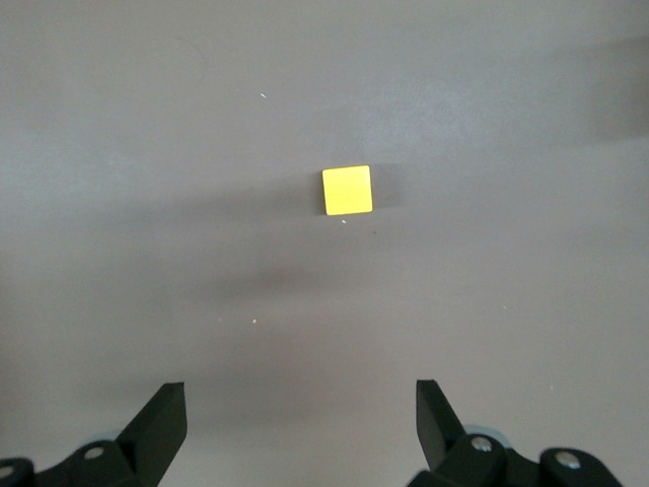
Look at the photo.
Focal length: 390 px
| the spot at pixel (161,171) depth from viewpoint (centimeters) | 47 |
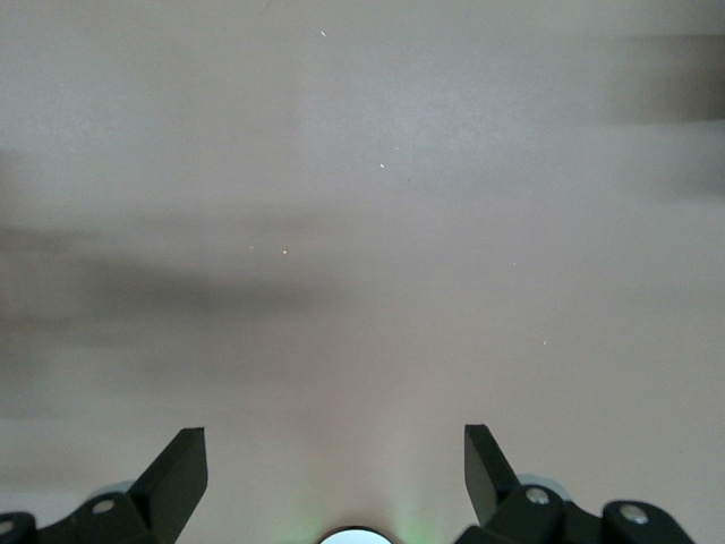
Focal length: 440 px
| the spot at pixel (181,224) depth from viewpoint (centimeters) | 58 |
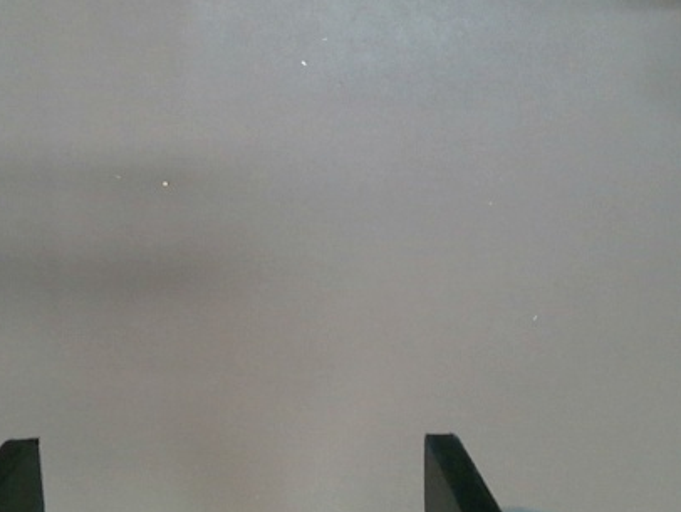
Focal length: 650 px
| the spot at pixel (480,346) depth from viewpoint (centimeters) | 68 |
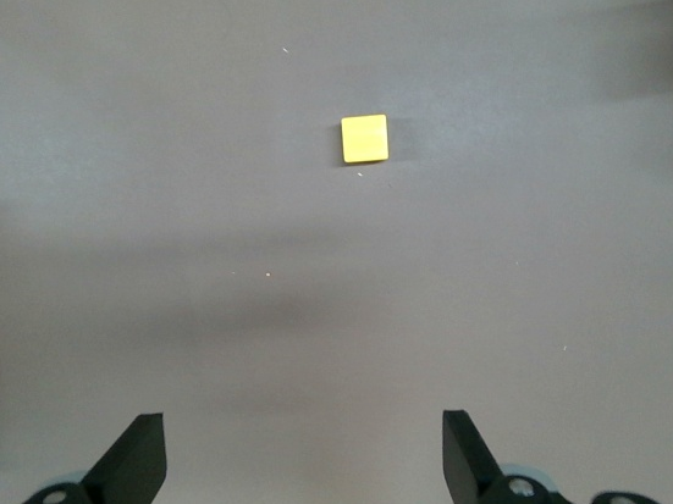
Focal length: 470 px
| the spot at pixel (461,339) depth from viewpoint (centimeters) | 61 |
